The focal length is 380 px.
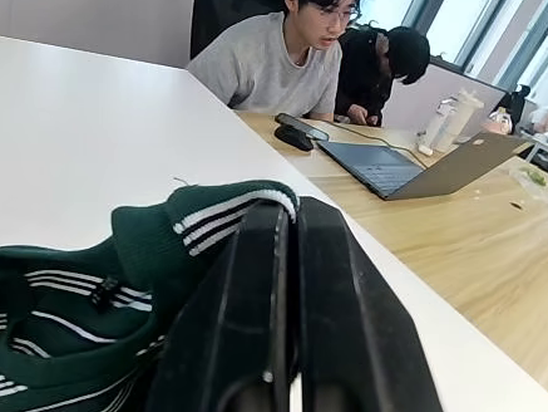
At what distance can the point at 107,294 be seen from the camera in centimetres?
12.9

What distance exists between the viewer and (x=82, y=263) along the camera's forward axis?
132mm

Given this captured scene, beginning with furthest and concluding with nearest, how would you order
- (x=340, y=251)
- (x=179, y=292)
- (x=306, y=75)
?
(x=306, y=75) → (x=179, y=292) → (x=340, y=251)

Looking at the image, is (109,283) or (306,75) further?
(306,75)

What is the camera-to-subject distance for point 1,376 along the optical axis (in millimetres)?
141

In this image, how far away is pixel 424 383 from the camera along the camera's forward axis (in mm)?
56

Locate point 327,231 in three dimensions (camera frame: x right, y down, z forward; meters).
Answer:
(0.011, 0.005, 0.078)

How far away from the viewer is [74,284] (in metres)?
0.139

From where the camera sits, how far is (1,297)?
155 mm

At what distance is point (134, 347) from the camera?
0.383 feet

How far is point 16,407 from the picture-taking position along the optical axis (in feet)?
0.441

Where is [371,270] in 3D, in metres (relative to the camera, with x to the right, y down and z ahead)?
(0.018, 0.012, 0.069)

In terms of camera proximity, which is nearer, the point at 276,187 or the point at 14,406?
the point at 276,187

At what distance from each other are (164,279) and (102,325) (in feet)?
0.154

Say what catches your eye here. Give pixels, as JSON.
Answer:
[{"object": "laptop", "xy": [418, 167]}, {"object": "wooden desk", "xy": [528, 297]}]

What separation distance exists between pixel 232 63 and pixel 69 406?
3.182 ft

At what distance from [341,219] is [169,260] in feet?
0.146
